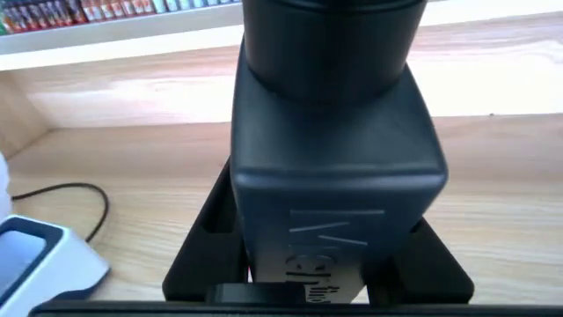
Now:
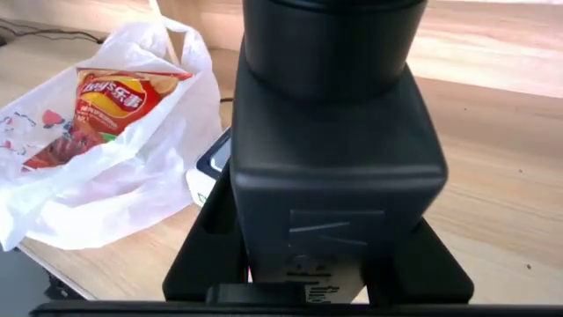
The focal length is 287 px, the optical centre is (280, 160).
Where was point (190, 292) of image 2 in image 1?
on the gripper
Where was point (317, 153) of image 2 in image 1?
on the gripper
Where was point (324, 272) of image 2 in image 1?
on the gripper
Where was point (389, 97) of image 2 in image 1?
on the gripper
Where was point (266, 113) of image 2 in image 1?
on the gripper
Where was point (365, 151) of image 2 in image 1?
on the gripper
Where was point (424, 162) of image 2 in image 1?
on the gripper
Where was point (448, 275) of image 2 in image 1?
on the gripper
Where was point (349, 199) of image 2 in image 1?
on the gripper
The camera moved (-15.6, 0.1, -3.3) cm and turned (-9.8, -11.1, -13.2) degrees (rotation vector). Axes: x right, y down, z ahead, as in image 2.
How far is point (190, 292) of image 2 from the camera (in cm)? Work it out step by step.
Same point in image 1: it moves with the camera, so can't triangulate
Estimated depth ≈ 6.5 cm
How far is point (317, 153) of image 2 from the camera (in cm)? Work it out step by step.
Same point in image 1: it moves with the camera, so can't triangulate
Estimated depth ≈ 5.4 cm
